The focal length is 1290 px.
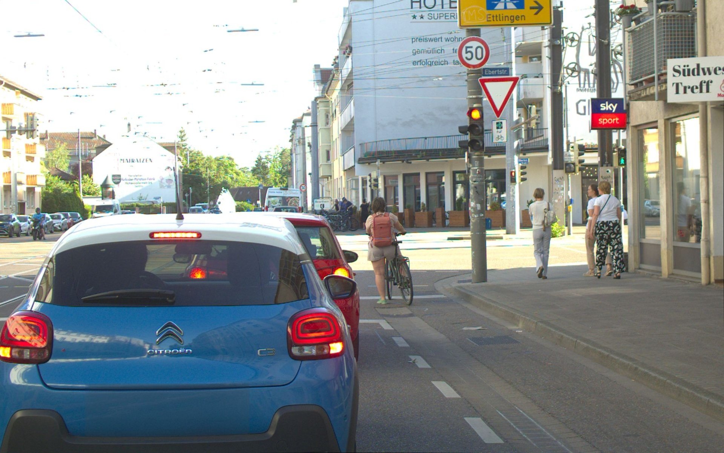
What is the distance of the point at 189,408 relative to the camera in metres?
5.58

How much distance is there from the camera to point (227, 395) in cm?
555

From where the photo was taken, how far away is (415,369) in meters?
12.2

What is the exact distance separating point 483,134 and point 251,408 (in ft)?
228

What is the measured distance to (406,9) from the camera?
7386 centimetres

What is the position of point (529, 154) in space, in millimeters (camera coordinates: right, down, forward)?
(8474, -3343, 64445)

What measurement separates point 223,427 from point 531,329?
10.6 meters

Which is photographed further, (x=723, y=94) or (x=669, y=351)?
(x=723, y=94)

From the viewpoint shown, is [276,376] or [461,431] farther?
[461,431]

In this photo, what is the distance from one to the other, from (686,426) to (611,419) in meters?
0.62

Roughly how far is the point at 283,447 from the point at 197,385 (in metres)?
0.46

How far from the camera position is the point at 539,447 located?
27.4ft

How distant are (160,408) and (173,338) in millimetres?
340

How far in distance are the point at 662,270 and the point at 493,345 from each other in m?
8.71

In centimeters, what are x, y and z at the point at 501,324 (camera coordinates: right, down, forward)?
(181, 131, 1653)

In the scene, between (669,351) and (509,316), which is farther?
(509,316)

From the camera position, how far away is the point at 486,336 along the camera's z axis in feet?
50.2

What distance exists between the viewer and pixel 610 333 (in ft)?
45.2

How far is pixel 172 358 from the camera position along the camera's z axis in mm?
5608

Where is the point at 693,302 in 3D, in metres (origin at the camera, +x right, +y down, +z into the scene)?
(4.31, 1.04, 16.70)

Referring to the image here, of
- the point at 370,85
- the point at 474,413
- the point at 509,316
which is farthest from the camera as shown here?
the point at 370,85

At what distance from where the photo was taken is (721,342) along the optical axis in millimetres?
12534

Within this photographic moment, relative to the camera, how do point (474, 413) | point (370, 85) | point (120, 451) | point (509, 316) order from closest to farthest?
1. point (120, 451)
2. point (474, 413)
3. point (509, 316)
4. point (370, 85)
